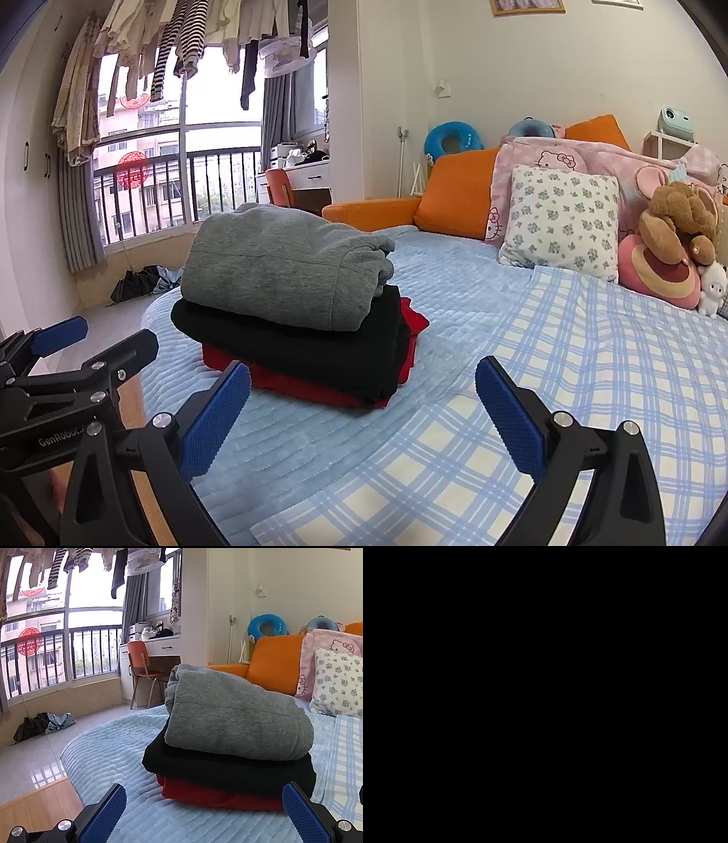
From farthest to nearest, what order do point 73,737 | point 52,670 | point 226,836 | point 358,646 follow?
1. point 52,670
2. point 73,737
3. point 358,646
4. point 226,836

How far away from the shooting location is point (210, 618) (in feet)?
4.50

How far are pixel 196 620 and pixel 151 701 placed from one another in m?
1.17

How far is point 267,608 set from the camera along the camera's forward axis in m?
1.40

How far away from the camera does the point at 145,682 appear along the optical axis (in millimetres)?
2334

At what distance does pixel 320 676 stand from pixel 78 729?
2.08 meters

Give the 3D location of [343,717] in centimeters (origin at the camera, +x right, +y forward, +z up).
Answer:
(65.7, 59.5, -6.1)

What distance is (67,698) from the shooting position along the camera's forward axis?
206.8 centimetres

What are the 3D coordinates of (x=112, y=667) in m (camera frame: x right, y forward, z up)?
(-0.985, 2.672, 0.420)

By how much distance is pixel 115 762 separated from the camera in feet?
1.43

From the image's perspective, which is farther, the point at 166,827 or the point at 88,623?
the point at 88,623

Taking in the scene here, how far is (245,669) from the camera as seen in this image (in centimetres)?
123.6

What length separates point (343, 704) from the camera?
64.9 centimetres

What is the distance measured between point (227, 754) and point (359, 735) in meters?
0.61

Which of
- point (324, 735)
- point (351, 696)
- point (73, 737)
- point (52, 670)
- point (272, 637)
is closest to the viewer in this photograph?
point (324, 735)

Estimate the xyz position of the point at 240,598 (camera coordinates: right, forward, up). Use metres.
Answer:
(0.480, 1.502, 0.867)

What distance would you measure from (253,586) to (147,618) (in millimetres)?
1665

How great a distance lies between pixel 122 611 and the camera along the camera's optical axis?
255.6cm

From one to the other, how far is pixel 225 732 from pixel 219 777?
0.206 ft

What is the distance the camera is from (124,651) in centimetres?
239.1

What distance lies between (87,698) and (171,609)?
4.769 ft

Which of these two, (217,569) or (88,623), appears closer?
(217,569)
